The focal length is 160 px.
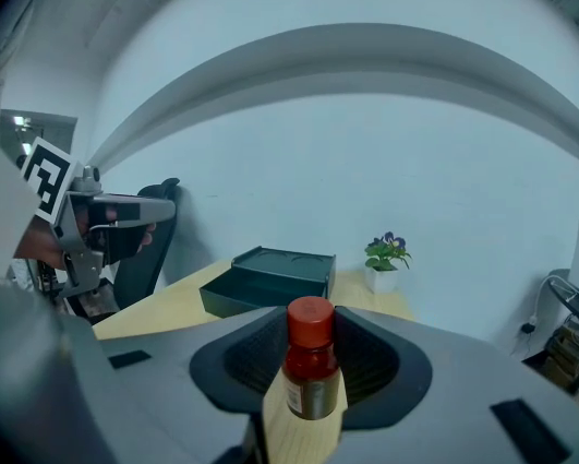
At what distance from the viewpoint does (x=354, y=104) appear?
43.2 cm

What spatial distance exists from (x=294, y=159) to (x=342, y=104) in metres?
0.254

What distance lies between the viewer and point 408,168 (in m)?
0.413

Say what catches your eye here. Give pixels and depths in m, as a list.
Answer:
- box (270, 278): 0.389 m
- red cap (311, 323): 0.100 m

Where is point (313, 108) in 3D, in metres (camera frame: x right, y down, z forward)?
(0.072, -0.424, 0.481)

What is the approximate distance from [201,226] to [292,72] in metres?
0.751

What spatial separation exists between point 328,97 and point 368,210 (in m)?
0.411

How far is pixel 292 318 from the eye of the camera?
0.343ft

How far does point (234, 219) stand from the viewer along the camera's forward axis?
2.162ft

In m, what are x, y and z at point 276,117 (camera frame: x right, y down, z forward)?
(-0.058, -0.416, 0.531)

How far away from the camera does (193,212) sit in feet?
2.427

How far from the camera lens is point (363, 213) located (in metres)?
0.486

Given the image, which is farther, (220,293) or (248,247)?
(248,247)

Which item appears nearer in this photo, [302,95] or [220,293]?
[220,293]

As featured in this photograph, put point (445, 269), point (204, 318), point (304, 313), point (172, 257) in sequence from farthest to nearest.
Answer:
point (172, 257) > point (445, 269) > point (204, 318) > point (304, 313)

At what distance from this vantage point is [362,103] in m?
0.422

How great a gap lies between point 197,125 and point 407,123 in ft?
2.860

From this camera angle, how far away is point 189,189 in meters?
0.730
